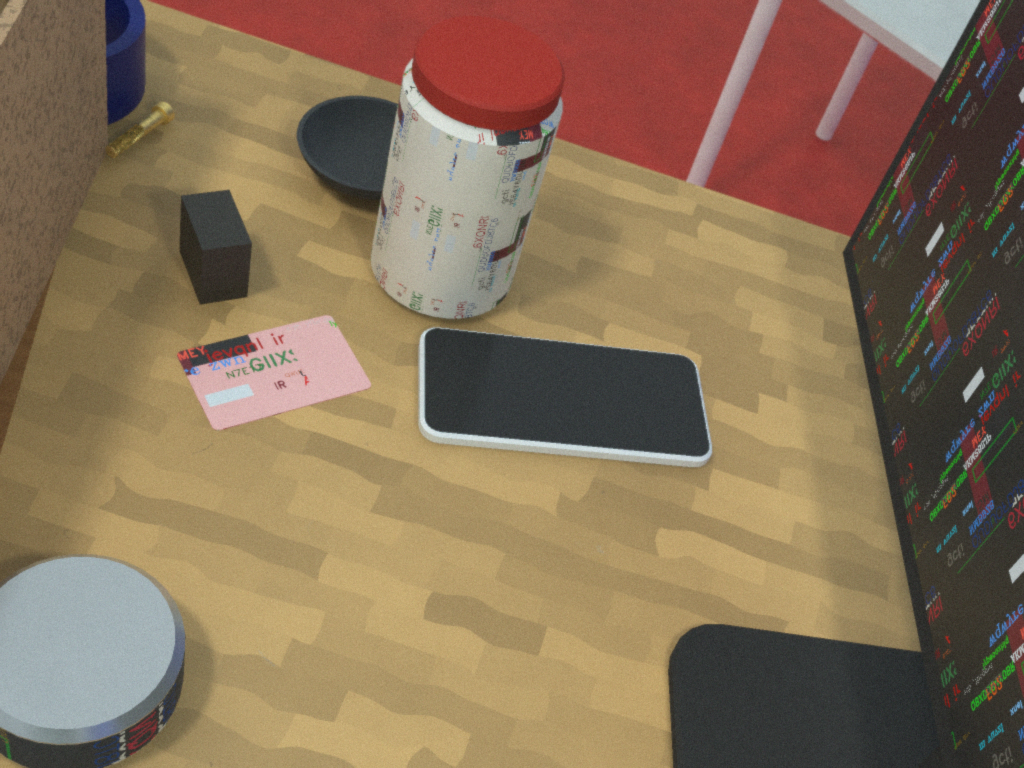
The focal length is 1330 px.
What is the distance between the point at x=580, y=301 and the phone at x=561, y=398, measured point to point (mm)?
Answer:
84
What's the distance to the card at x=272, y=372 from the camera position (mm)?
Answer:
680
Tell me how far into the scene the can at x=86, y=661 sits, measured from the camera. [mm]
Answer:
521
